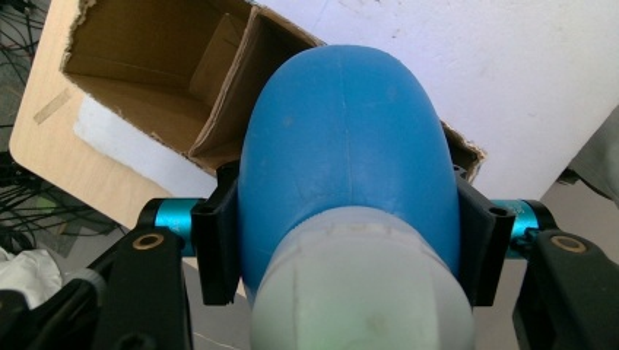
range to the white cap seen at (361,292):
51 millimeters.
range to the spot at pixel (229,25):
334 millimeters.
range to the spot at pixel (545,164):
325 millimeters.
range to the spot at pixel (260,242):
82 millimeters.
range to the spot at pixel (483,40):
308 millimeters.
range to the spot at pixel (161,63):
283 millimeters.
